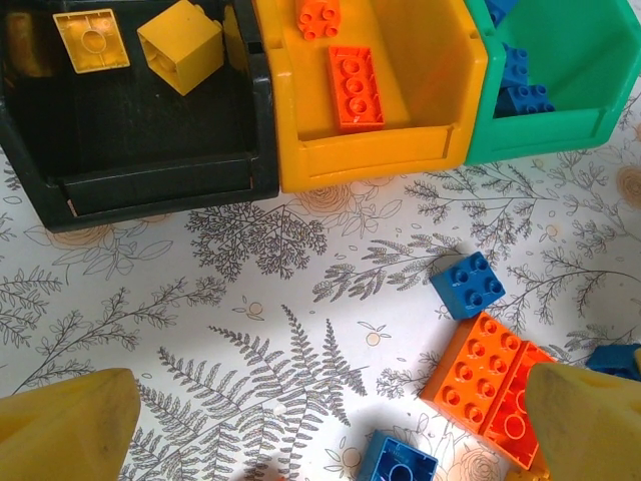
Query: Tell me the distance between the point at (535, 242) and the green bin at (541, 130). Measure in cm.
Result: 7.8 cm
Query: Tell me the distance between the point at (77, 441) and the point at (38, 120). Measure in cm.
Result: 17.2 cm
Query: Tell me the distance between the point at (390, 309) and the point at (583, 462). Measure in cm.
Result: 17.2 cm
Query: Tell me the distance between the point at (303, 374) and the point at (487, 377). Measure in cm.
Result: 10.7 cm
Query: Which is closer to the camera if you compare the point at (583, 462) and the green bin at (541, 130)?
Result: the point at (583, 462)
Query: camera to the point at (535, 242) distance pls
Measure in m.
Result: 0.281 m
